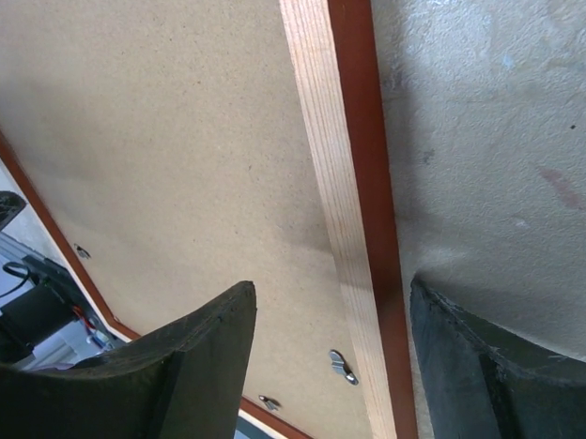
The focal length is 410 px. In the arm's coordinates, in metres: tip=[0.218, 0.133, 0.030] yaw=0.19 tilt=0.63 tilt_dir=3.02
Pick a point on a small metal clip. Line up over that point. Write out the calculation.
Small metal clip: at (339, 364)
Where the gripper would land: (337, 286)
Gap right in the image ≈ -0.007 m
Gap up in the image ≈ -0.069 m
Image right, in the arm's axes = (cos(yaw), sin(yaw)) = (cos(0.19), sin(0.19)) = (0.982, 0.189)
Image up, in the arm's axes = (-sin(yaw), cos(yaw)) = (-0.189, 0.982)
Move = gap right × image right + gap up × image up = -0.007 × (0.982, 0.189) + (-0.069) × (-0.189, 0.982) = (0.006, -0.069) m
Target = tip + move = (0.218, 0.133) + (0.006, -0.069) = (0.224, 0.064) m
Distance to move = √(0.006² + (-0.069)²) = 0.069 m
Lined up before the move (within 0.02 m)? 0.069 ≥ 0.02, so no
